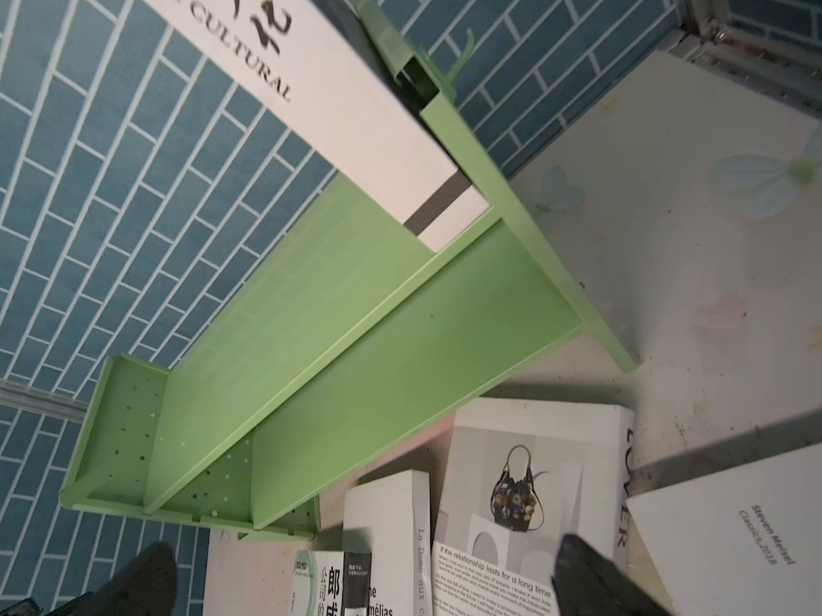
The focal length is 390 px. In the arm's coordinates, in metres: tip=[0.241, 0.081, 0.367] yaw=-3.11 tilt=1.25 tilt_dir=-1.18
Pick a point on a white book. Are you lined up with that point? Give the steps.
White book: at (770, 539)
Going straight down, the gripper lands at: (682, 604)
Offset right in the picture: about 0.063 m
Offset up in the picture: about 0.032 m
Picture right, in the arm's axes = (cos(yaw), sin(yaw)) = (cos(-3.11), sin(-3.11)) = (-1.000, -0.032)
Picture up, in the arm's axes = (-sin(yaw), cos(yaw)) = (0.032, -1.000)
Move = offset right * picture right + offset up * picture up = 0.063 * (-1.000, -0.032) + 0.032 * (0.032, -1.000) = (-0.062, -0.034) m
New position = tip + move = (0.241, 0.081) + (-0.062, -0.034) = (0.179, 0.047) m
Distance to move = sqrt((-0.062)^2 + (-0.034)^2) = 0.071 m
Lined up (within 0.02 m)? 0.071 >= 0.02, so no
